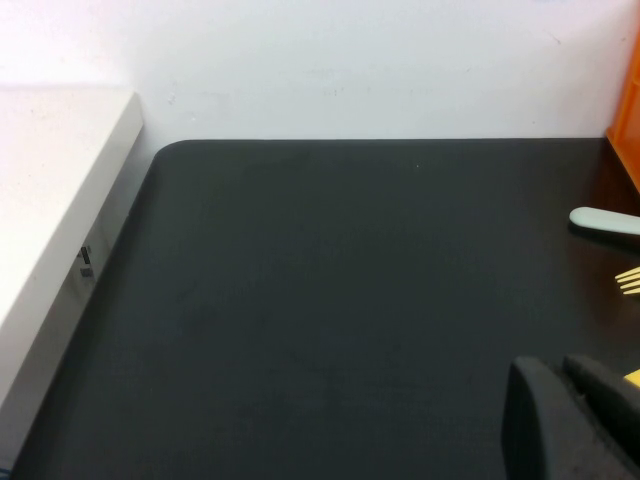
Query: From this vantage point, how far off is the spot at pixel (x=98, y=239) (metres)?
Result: Around 0.538 m
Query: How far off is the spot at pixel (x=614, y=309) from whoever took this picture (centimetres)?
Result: Around 38.7 cm
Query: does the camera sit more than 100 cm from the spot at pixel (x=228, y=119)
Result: No
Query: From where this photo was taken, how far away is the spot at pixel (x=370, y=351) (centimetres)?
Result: Around 36.6 cm
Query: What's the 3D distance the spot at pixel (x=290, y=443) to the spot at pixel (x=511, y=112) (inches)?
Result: Around 14.6 in
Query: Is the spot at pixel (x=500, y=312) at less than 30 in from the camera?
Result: Yes
